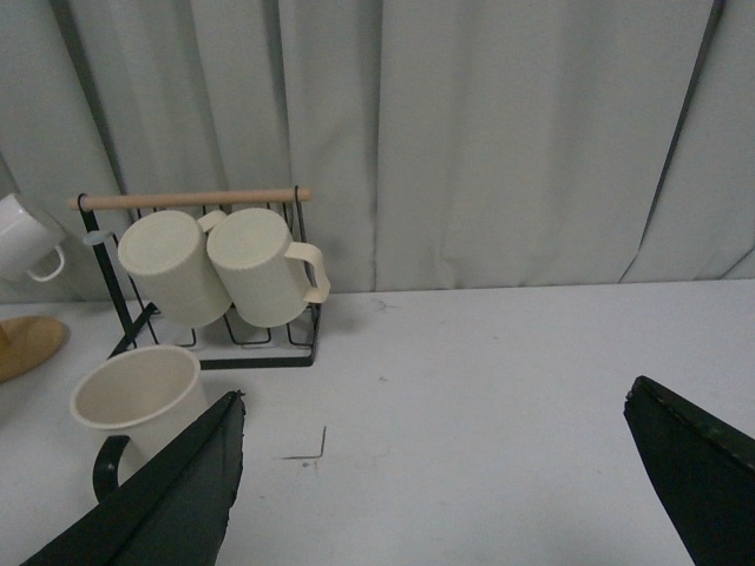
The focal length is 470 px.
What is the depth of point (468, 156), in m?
0.51
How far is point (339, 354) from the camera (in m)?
0.52
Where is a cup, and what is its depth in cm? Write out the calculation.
Location: (30, 232)
Opposite edges: (32, 202), (32, 277)
Size in pixels = 277 − 202 = 75 px
Physical size ≈ 8.2 cm
Depth = focal length × physical size ÷ size in pixels = 470 × 8.2 ÷ 75 = 51.4 cm
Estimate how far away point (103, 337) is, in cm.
55.8
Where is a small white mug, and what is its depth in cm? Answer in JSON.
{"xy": [145, 394], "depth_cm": 40.7}
